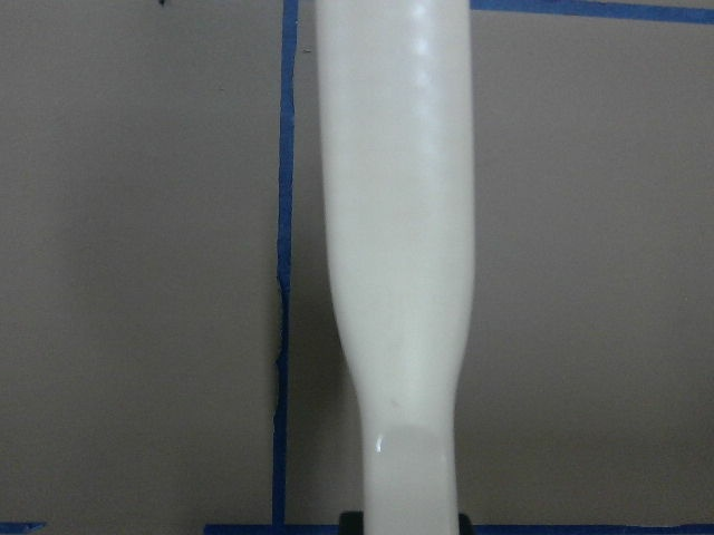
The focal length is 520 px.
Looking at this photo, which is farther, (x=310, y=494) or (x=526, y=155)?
(x=310, y=494)

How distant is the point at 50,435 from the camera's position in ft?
1.278

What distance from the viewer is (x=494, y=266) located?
383 mm

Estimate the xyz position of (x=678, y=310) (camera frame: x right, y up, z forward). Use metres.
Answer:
(0.246, -0.034, 0.395)

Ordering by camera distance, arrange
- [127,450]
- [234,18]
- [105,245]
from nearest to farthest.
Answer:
1. [234,18]
2. [105,245]
3. [127,450]

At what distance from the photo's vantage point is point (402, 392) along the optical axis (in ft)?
0.415

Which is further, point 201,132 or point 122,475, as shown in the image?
point 122,475

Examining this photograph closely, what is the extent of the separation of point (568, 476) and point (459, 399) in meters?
0.114

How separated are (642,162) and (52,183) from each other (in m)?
0.418

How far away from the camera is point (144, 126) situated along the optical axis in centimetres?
35.4

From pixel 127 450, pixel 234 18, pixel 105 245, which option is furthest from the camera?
pixel 127 450

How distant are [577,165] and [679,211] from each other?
87 mm

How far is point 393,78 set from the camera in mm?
125

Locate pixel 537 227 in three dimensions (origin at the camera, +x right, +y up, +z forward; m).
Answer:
(0.131, 0.028, 0.379)

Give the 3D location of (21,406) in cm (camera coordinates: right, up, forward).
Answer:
(-25.2, -10.5, 38.5)

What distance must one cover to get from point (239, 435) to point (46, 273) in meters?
0.184

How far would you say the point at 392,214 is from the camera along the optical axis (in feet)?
0.409

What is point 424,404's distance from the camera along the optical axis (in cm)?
12.7

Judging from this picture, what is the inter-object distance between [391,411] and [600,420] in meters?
0.347

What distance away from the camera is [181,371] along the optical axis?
386 mm

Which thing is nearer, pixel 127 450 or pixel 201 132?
pixel 201 132

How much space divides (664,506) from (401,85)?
1.493 ft

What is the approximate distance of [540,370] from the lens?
399 mm
